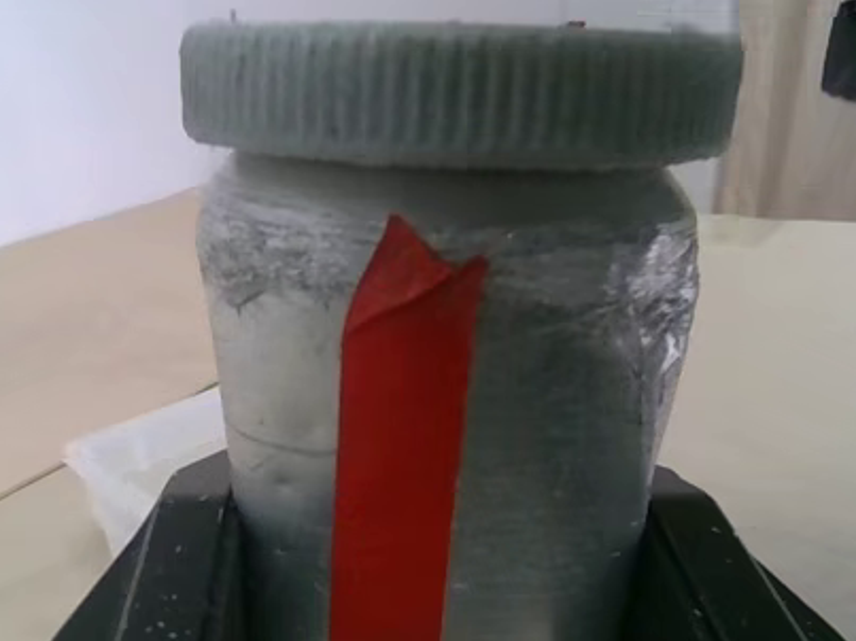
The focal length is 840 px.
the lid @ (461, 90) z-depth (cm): 6
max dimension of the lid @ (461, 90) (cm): 4
